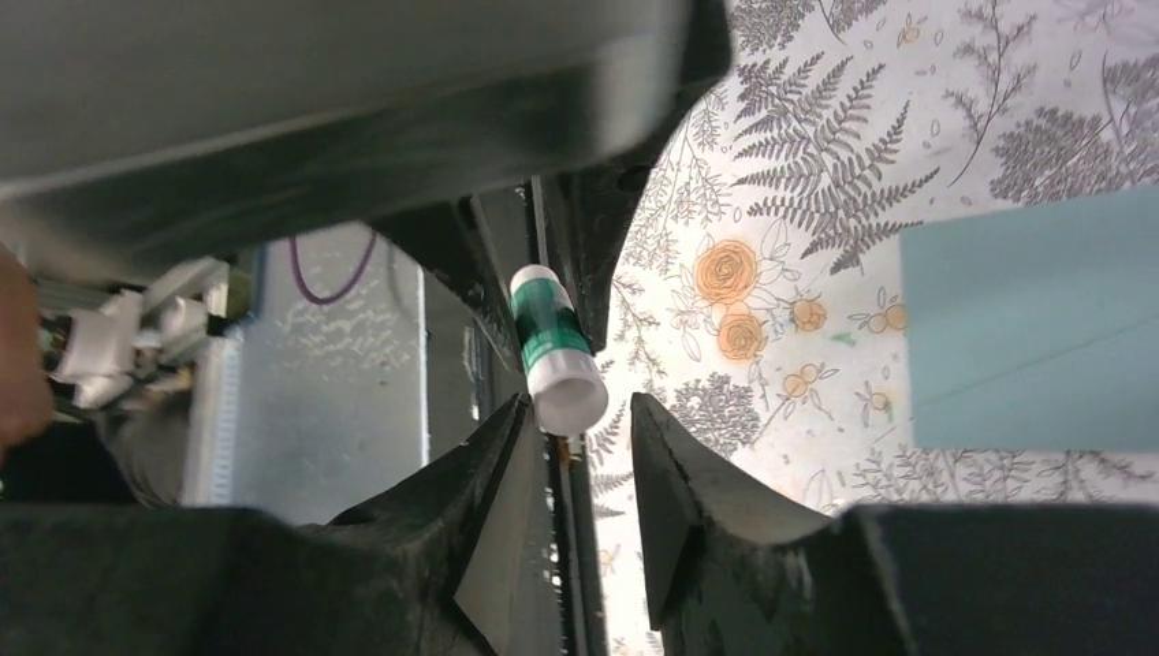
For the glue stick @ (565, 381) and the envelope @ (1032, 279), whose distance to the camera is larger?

the envelope

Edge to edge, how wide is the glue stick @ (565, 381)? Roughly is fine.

approximately 2 cm

